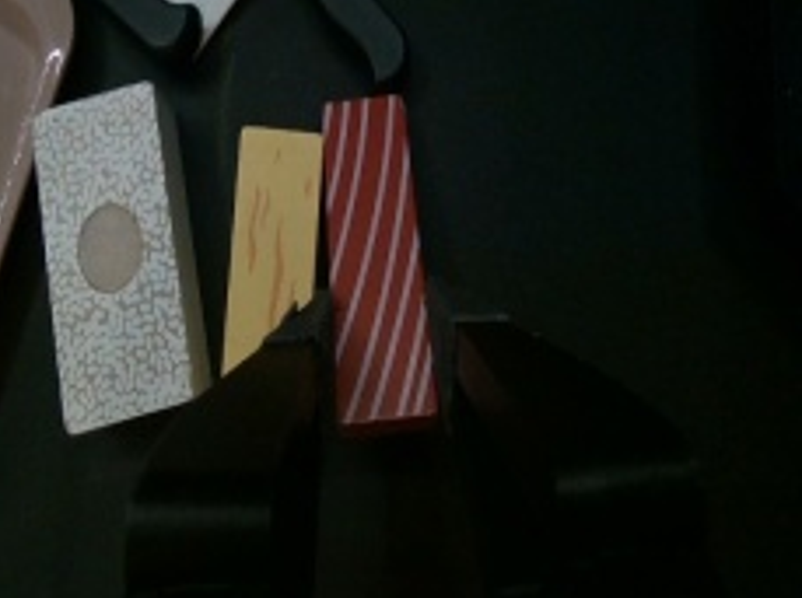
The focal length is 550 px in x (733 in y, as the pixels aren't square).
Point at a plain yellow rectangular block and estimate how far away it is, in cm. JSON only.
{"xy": [281, 173], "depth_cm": 14.8}
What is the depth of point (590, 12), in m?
0.162
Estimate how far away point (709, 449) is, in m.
0.152
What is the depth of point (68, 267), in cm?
14.4
